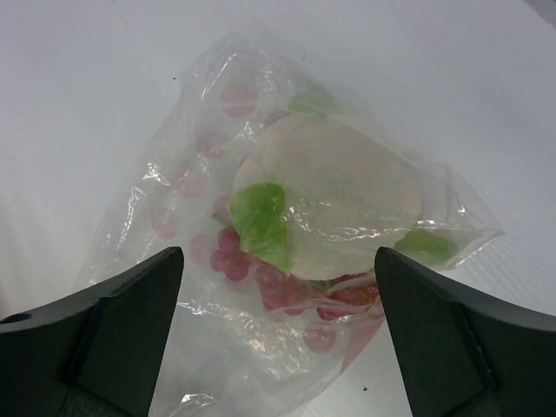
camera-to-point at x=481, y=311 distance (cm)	7.9
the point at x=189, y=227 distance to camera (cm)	29.2
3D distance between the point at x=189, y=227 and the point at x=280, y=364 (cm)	13.6
